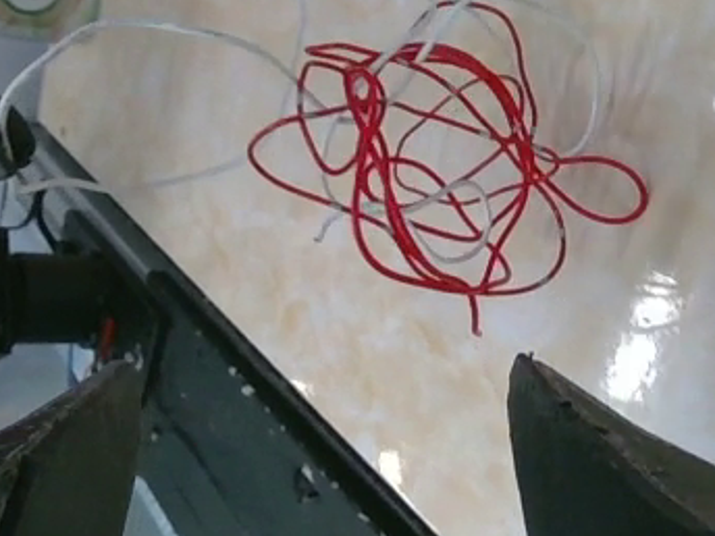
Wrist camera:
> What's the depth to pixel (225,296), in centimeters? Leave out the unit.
44.9
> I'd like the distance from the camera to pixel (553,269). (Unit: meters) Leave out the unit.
0.270
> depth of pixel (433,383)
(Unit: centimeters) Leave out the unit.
31.5
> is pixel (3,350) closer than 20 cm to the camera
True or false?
False.
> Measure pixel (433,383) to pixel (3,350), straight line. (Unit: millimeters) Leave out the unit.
315
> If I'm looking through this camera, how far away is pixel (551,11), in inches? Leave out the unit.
10.8
